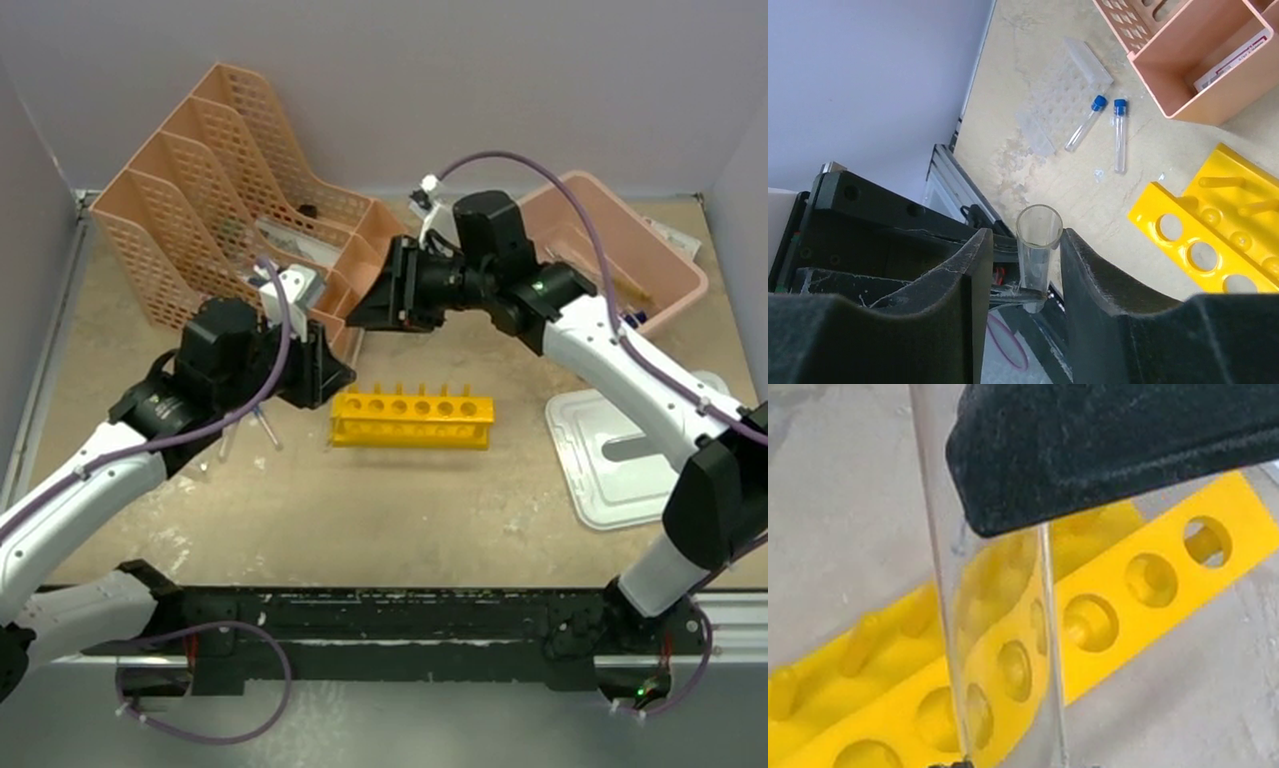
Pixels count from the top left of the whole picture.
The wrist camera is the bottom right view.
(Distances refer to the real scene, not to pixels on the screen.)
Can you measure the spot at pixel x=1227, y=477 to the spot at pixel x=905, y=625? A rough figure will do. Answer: Roughly 148 mm.
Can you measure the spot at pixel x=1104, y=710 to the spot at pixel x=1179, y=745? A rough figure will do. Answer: Roughly 42 mm.
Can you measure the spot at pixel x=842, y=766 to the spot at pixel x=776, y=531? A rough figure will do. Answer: Roughly 144 mm.
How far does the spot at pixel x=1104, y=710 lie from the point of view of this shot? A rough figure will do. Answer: I'd say 387 mm.
